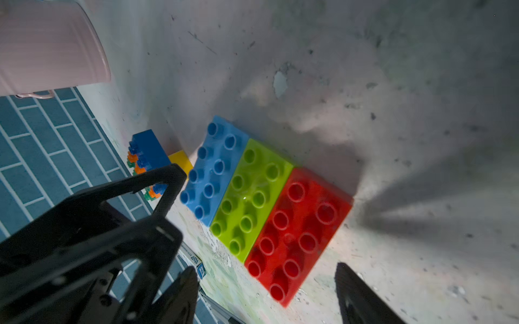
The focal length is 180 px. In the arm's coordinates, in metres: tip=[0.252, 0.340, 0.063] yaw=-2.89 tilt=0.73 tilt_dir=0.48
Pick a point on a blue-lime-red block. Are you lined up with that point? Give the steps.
Blue-lime-red block: pixel (220, 151)
Where the gripper would land, going straight down: (276, 255)
Gap right in the image ≈ -0.059 m
Gap up in the image ≈ 0.034 m
Image right, in the arm's axes = (cos(yaw), sin(yaw)) = (cos(-2.89), sin(-2.89)) = (-0.969, -0.249)
Image up, in the arm's axes = (-sin(yaw), cos(yaw)) = (0.249, -0.969)
Move = gap right × image right + gap up × image up = -0.059 × (-0.969, -0.249) + 0.034 × (0.249, -0.969) = (0.066, -0.018) m
Target = tip + move = (0.252, 0.340) + (0.066, -0.018) = (0.318, 0.322) m
Distance to move = √(0.066² + (-0.018)²) = 0.068 m
Lined up (within 0.02 m)? 0.068 ≥ 0.02, so no
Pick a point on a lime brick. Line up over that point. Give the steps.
Lime brick: pixel (262, 173)
Where the gripper would land, going straight down: (276, 255)
Gap right in the image ≈ -0.024 m
Gap up in the image ≈ 0.033 m
Image right, in the arm's axes = (cos(yaw), sin(yaw)) = (cos(-2.89), sin(-2.89)) = (-0.969, -0.249)
Image up, in the arm's axes = (-sin(yaw), cos(yaw)) = (0.249, -0.969)
Move = gap right × image right + gap up × image up = -0.024 × (-0.969, -0.249) + 0.033 × (0.249, -0.969) = (0.031, -0.026) m
Target = tip + move = (0.252, 0.340) + (0.031, -0.026) = (0.283, 0.314) m
Distance to move = √(0.031² + (-0.026)²) = 0.040 m
Lined up before moving (within 0.02 m)? 0.040 ≥ 0.02, so no
